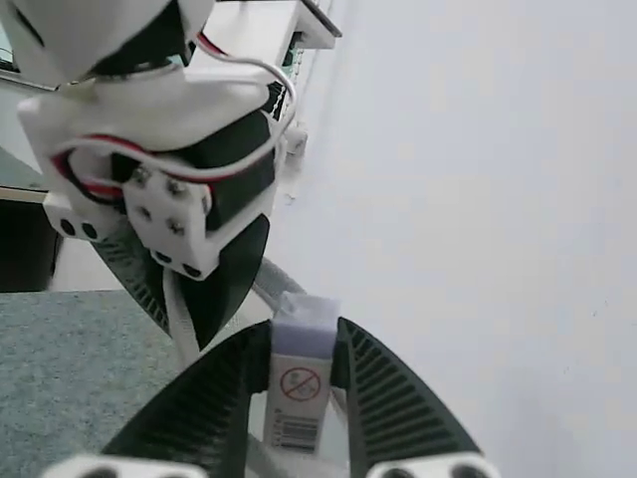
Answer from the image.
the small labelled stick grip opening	1.6 cm
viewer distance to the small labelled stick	12.2 cm
